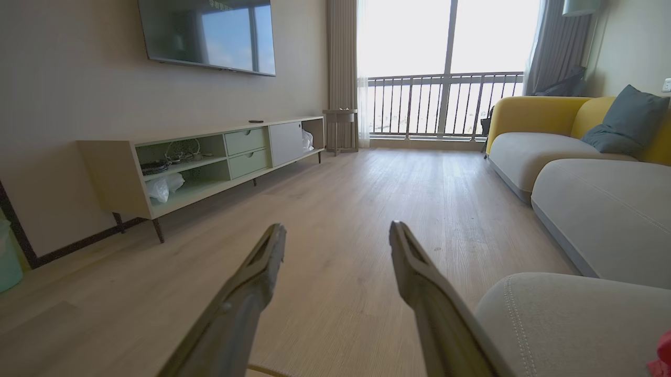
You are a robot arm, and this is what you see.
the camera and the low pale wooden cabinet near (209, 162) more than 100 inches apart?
no
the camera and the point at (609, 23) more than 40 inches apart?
yes
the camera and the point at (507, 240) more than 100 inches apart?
no
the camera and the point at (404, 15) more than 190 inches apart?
no
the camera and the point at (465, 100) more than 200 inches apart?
no
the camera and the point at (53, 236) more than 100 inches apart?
no
